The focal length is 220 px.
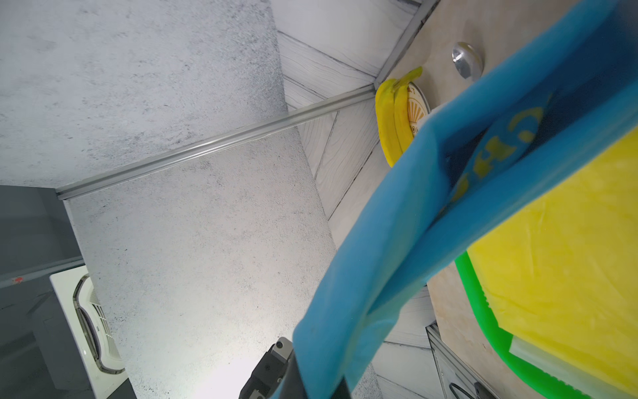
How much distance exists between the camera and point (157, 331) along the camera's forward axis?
64.0 cm

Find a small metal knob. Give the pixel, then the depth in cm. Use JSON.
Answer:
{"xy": [464, 60], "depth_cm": 31.2}

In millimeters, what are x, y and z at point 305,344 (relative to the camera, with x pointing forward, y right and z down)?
(75, -3, 42)

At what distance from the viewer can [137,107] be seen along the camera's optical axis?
16.04 inches

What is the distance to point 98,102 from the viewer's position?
1.203 feet

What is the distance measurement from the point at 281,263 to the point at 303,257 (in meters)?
0.07

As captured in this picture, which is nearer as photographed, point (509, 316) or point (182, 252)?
point (509, 316)

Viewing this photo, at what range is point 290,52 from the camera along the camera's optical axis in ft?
1.32

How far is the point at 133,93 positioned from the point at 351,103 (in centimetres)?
49.4

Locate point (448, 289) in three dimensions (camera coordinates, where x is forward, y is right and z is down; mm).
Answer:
(551, 329, 179)

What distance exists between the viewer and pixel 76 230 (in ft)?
2.01

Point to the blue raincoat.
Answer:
(396,225)

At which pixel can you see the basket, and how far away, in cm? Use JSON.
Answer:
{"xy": [476, 297], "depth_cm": 29.6}

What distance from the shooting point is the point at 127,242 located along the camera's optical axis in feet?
2.06

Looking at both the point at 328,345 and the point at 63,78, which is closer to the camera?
the point at 328,345

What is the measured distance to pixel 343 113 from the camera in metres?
0.65

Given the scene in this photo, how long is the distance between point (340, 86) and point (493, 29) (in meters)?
0.35

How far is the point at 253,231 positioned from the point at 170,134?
30.5 centimetres

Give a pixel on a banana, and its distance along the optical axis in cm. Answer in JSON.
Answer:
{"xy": [390, 117], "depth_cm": 45.4}

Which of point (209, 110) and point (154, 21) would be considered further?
point (209, 110)

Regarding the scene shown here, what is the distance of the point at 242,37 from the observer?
1.134 ft
